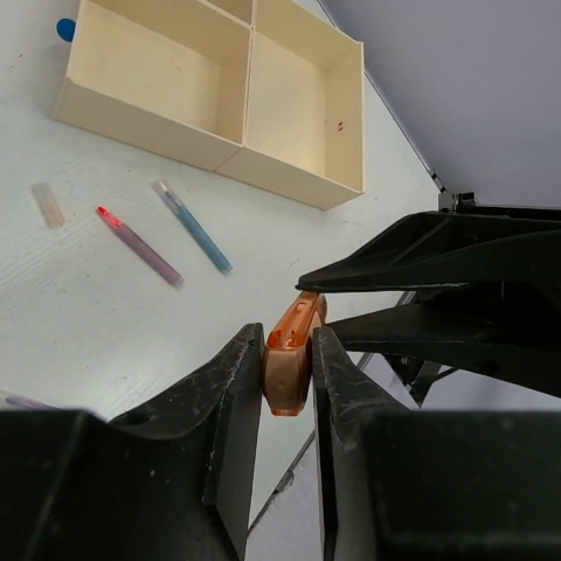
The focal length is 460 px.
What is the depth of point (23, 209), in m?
0.397
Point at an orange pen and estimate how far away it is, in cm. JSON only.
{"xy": [288, 344], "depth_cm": 13.5}
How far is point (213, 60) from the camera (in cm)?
54.4
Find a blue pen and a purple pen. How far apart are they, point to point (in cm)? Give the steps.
Blue pen: at (161, 186), depth ≈ 47.6 cm
Purple pen: at (122, 230), depth ≈ 43.9 cm
Gap across the image ≈ 5.7 cm
Depth gap = 47.6 - 43.9 = 3.7 cm
Total distance = sqrt(gap across the image^2 + depth gap^2) = sqrt(5.7^2 + 3.7^2) = 6.8 cm
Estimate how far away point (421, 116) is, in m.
0.784
